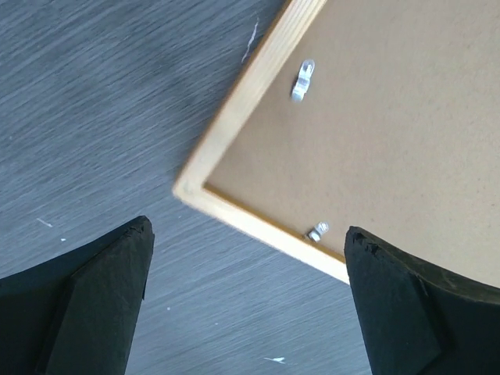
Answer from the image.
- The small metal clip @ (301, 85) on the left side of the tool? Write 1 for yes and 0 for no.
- 0
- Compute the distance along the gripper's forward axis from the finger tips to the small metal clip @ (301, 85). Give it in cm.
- The small metal clip @ (301, 85): 10cm.
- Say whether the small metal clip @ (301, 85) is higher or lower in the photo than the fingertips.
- The small metal clip @ (301, 85) is higher in the photo.
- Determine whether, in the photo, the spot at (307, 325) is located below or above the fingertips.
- The spot at (307, 325) appears below the fingertips in the photo.
